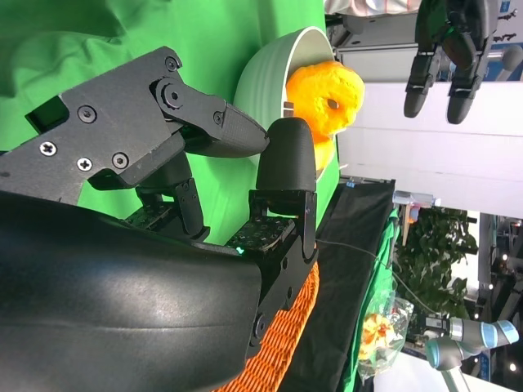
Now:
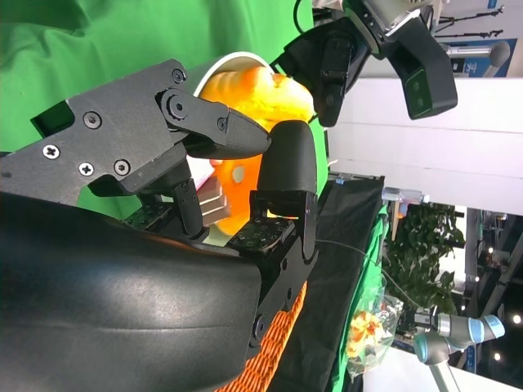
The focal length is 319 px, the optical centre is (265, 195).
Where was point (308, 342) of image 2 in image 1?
[319, 343]
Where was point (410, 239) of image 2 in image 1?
[421, 245]
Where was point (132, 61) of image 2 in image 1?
hidden
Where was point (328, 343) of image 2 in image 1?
[339, 344]
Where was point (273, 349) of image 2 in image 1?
[286, 344]
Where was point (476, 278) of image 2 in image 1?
[490, 286]
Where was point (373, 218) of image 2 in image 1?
[383, 221]
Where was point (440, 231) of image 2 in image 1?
[452, 237]
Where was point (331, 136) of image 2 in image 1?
[341, 141]
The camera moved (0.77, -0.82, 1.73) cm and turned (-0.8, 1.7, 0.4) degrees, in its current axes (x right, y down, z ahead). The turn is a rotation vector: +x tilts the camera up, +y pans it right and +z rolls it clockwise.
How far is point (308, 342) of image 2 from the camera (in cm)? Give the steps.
In image 1: (319, 343)
Lens distortion: small
Corrected for the turn = (319, 343) rotated by (0.8, -1.7, -0.4) degrees = (310, 337)
Parallax in y = 337 − 342 = -5 px, too small to triangulate
Depth ≈ 91.4 cm
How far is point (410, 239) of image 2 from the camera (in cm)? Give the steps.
In image 1: (421, 245)
Lens distortion: small
Corrected for the turn = (421, 245) rotated by (0.8, -1.7, -0.4) degrees = (409, 239)
Parallax in x = 409 − 410 = -1 px, too small to triangulate
Depth ≈ 407.4 cm
